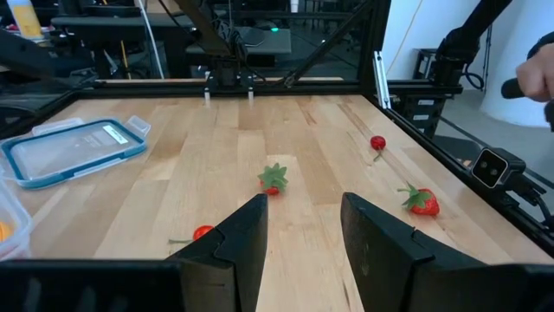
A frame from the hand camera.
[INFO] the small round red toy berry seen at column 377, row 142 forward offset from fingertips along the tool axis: 36.7 centimeters.
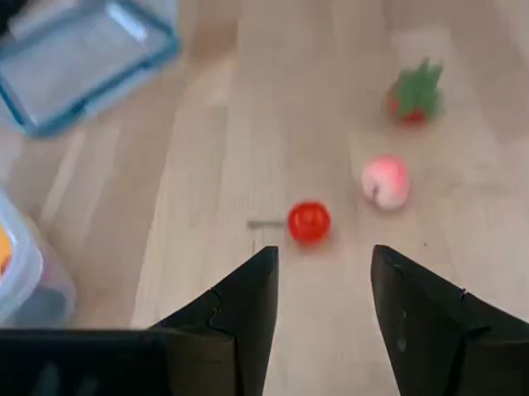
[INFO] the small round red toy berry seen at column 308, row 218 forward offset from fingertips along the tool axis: 9.2 centimeters.
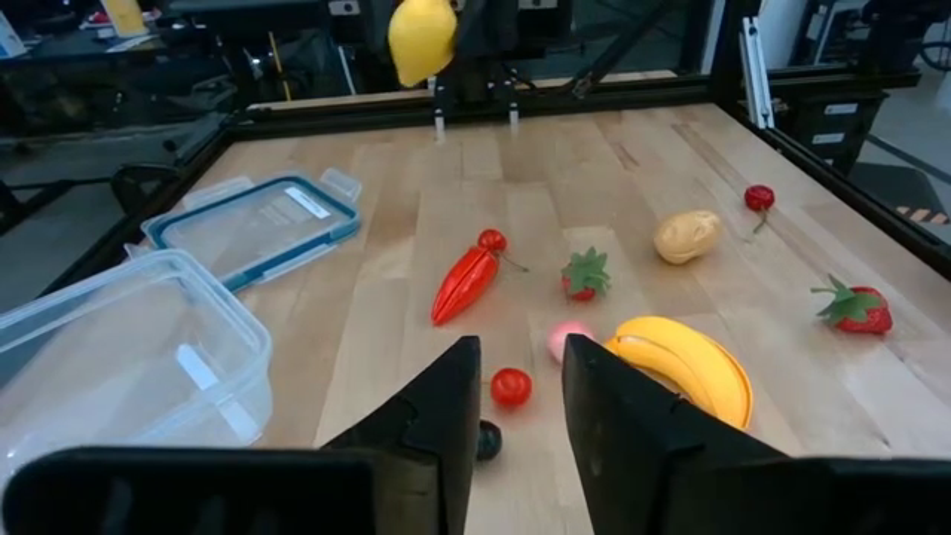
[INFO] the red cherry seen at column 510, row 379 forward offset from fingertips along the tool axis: 15.9 centimeters.
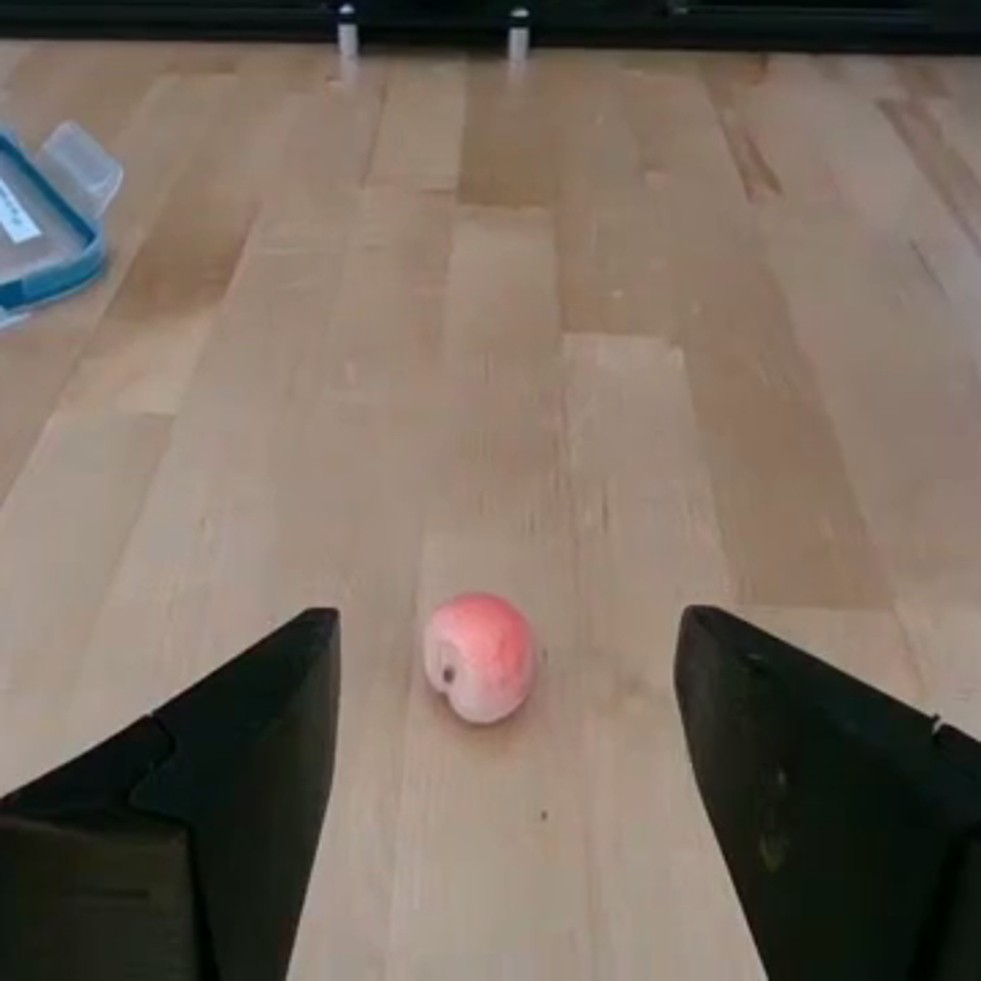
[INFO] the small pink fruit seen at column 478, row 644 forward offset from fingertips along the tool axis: 10.1 centimeters.
